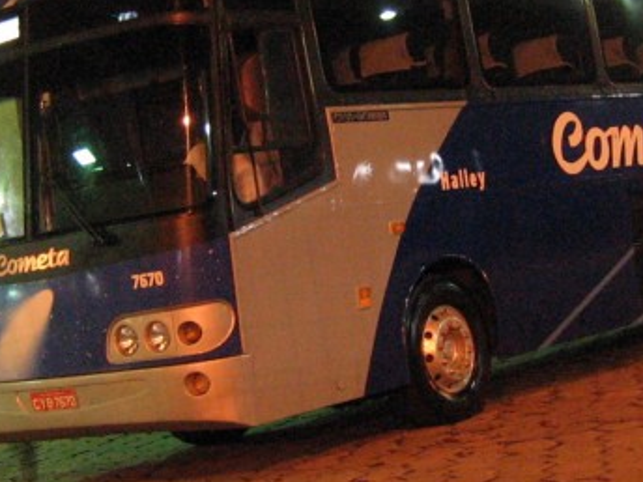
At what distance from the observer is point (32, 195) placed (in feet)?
32.5

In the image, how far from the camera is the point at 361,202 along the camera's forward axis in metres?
10.4

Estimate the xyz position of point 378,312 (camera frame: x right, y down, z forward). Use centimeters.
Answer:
(40, 50, 1037)

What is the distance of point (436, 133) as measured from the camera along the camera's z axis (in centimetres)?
1111

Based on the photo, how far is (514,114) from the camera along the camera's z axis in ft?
39.1

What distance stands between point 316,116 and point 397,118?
0.91 metres

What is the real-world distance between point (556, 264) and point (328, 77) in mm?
3023

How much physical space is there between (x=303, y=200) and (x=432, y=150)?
1.57 m

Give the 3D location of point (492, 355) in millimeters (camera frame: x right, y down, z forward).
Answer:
(1334, 897, 11606)

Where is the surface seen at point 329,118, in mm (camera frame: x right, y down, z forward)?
(57, -838, 10183)

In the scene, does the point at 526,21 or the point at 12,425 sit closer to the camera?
the point at 12,425

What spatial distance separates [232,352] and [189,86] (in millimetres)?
1681

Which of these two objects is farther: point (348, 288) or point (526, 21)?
point (526, 21)

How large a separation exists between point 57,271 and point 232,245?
1.24m

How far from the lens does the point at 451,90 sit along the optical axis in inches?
448

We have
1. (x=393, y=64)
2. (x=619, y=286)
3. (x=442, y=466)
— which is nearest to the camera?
(x=442, y=466)

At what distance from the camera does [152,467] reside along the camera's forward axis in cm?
1124

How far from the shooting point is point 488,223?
38.0ft

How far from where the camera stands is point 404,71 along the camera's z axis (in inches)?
433

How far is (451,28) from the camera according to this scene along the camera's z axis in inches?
453

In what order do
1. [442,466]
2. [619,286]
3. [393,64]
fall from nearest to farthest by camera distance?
[442,466]
[393,64]
[619,286]

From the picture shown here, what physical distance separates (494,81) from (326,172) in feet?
7.62

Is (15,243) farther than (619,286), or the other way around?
(619,286)
